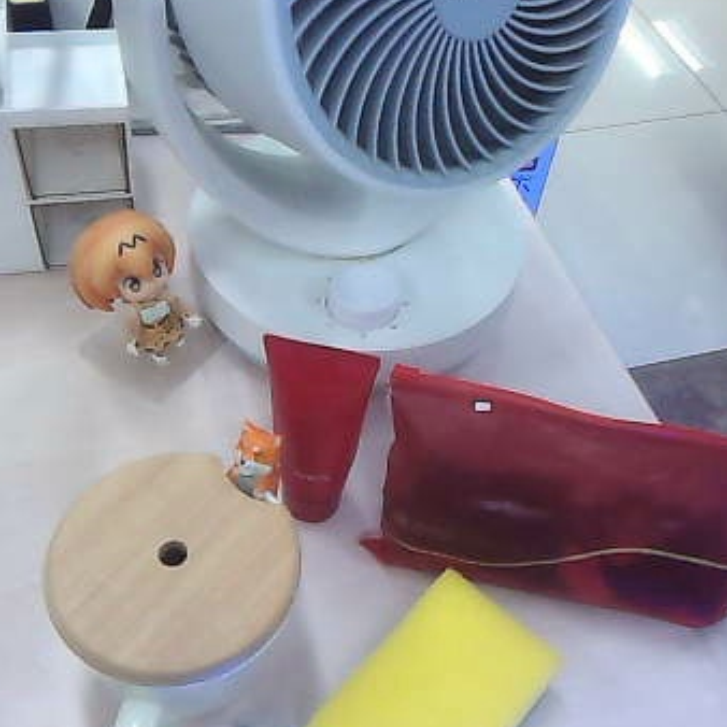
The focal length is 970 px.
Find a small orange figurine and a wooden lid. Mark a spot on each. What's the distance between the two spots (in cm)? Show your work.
Small orange figurine: pixel (123, 250), depth ≈ 50.2 cm
Wooden lid: pixel (173, 571), depth ≈ 40.1 cm
Offset across the image ≈ 14.9 cm
Depth offset = 50.2 − 40.1 = 10.1 cm
Distance = √(offset across the image² + depth offset²) = √(14.9² + 10.1²) = 18.0 cm
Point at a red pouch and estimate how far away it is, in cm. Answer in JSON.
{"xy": [517, 491], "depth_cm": 46.8}
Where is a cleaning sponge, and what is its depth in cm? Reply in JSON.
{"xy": [416, 723], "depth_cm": 42.0}
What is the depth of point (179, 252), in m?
0.615
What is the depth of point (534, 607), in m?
0.493
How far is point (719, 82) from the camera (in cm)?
222.1
